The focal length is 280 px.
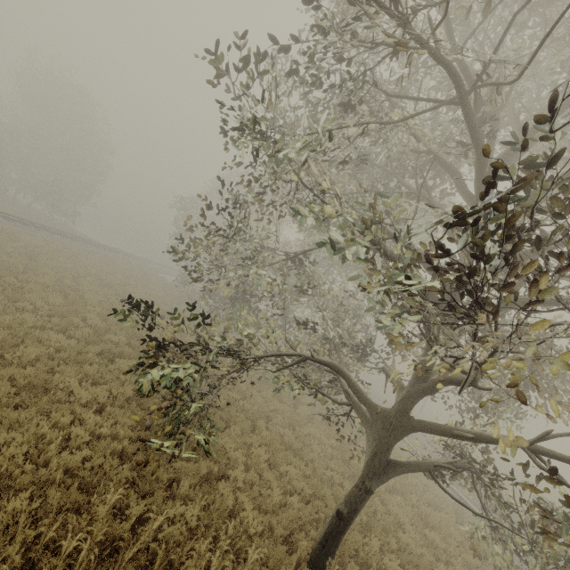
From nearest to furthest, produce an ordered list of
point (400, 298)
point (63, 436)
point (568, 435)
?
point (400, 298)
point (568, 435)
point (63, 436)

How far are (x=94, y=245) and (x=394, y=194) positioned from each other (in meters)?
34.5

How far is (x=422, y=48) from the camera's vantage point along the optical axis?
4156 mm

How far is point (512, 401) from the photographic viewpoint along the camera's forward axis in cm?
890

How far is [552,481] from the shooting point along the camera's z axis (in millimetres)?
2885

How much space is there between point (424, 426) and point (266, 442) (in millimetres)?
5731

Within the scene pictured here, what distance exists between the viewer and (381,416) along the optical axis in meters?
6.18

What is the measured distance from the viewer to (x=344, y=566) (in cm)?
610

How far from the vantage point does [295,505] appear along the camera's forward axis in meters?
7.16

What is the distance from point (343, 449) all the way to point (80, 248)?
28863mm

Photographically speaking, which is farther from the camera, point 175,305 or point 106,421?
point 175,305

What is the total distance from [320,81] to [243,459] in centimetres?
905

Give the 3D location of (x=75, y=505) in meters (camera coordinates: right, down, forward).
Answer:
(-3.35, 3.53, 4.56)

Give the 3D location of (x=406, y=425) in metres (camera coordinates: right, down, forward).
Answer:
(2.49, 2.87, 5.83)

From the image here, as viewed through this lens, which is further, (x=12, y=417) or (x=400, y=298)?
(x=12, y=417)

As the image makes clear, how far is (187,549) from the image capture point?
4656 mm

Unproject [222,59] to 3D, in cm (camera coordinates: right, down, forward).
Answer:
(-103, -371, 468)

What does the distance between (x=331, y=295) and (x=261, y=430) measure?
570 cm

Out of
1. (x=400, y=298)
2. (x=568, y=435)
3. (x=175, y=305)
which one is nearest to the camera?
(x=400, y=298)

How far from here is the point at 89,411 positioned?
6836mm

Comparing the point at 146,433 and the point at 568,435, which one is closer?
the point at 568,435
